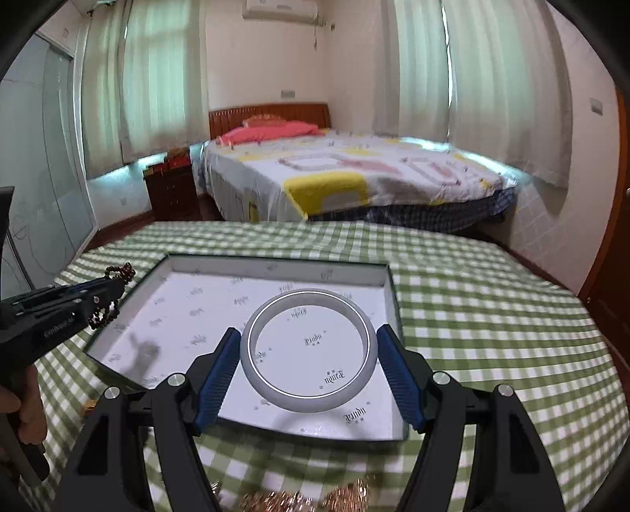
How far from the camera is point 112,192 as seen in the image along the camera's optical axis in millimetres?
1732

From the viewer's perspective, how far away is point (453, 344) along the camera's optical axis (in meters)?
0.21

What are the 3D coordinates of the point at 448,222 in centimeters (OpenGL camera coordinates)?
(55.3, 18.9, -81.6)

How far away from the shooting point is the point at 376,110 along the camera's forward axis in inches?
67.09

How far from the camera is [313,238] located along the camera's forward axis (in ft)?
1.47

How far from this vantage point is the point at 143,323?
0.25 metres

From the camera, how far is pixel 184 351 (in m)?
0.22

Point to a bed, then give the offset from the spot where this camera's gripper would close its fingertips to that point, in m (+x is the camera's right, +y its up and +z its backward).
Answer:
(354,173), offset (0.116, 0.279, -0.431)

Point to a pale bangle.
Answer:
(252,335)

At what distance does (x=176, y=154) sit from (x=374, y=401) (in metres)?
2.27

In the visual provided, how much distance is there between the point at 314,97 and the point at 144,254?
9.034 ft

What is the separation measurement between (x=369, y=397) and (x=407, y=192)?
2.014ft

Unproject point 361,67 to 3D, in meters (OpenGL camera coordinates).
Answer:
(0.531, 1.977, -1.677)

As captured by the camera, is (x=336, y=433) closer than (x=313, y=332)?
Yes

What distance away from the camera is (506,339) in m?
0.20

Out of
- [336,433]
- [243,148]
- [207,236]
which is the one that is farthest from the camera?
[243,148]

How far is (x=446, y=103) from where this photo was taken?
1152mm

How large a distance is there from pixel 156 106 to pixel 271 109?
1207 mm

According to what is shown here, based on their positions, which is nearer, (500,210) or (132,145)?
(500,210)
